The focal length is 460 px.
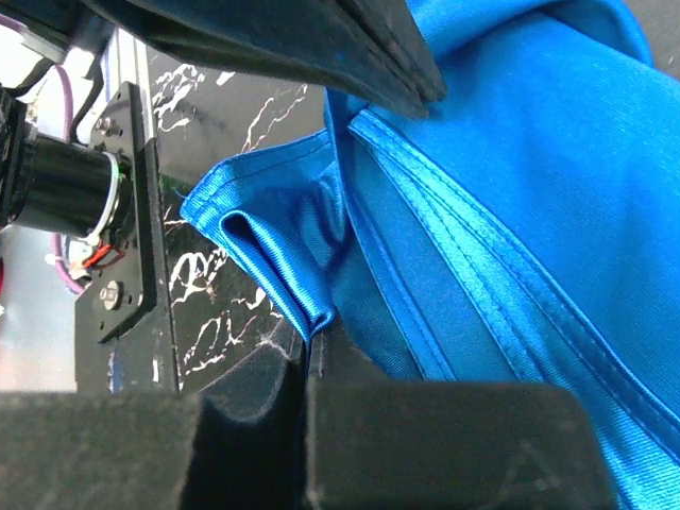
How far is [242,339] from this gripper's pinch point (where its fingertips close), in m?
0.07

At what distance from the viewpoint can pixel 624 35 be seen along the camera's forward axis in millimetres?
123

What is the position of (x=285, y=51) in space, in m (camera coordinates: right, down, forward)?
(-0.011, -0.040, 0.091)

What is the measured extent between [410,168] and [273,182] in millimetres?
45

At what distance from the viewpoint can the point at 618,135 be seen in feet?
0.39

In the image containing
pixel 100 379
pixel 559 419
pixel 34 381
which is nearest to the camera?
pixel 559 419

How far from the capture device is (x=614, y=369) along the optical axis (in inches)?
4.31

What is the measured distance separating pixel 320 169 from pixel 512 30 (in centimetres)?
7.6

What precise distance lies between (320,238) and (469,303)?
5.5cm

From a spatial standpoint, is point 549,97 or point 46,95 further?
point 46,95

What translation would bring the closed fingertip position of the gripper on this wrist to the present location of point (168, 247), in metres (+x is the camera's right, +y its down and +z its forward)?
(-0.093, -0.024, 0.124)

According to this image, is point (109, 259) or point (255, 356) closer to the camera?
point (255, 356)

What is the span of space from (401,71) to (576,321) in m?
0.08

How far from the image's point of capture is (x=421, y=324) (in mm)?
143

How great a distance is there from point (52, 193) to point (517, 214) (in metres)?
0.28

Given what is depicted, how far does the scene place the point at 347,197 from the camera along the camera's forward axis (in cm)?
16.4

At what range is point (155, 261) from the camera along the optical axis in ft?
0.93

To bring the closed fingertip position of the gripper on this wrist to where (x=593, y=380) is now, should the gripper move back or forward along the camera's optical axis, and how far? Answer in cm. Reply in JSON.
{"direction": "back", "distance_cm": 3.7}

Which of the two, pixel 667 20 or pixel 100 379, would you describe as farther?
pixel 100 379

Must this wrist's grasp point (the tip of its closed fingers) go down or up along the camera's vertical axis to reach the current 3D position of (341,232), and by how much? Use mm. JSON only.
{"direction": "up", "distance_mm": 27}

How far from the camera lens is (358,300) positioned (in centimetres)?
15.8

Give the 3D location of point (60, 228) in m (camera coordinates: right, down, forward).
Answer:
(-0.183, -0.017, 0.298)

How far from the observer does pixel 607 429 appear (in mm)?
108

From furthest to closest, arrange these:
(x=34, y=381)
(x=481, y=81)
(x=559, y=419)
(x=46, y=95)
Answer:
(x=46, y=95) → (x=34, y=381) → (x=481, y=81) → (x=559, y=419)

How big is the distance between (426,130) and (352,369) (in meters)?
0.10

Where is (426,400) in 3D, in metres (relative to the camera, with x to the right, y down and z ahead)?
(0.006, 0.010, 0.033)

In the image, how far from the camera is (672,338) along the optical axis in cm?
10.4
